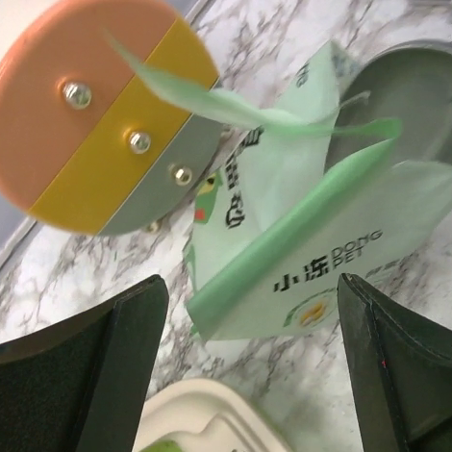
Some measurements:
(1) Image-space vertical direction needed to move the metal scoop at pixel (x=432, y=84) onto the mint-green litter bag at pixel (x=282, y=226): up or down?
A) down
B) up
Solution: A
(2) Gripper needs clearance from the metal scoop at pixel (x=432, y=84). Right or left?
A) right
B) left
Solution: B
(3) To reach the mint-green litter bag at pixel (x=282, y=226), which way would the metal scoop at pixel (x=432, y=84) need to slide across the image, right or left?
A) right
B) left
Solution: B
